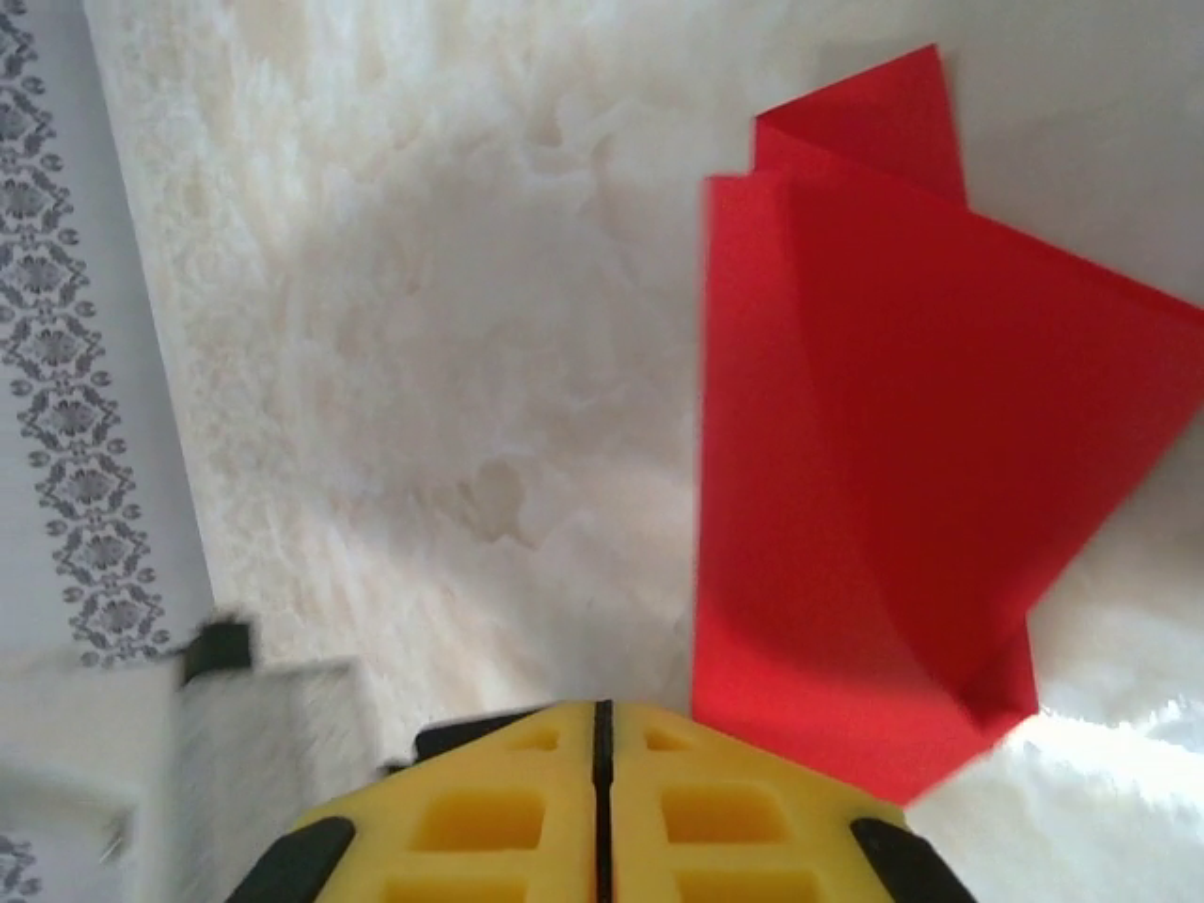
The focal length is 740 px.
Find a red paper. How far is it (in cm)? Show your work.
Location: (937, 394)
Edges: (705, 324), (1090, 534)
Size in the image = √((1090 − 705)² + (534 − 324)²) = 439 px
Real size ≈ 7.1 cm
Depth = focal length × real size ÷ size in the image = 740 × 7.1 ÷ 439 = 12.0 cm
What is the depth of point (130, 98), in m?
0.509
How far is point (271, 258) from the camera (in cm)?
35.0
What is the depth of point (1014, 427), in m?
0.104
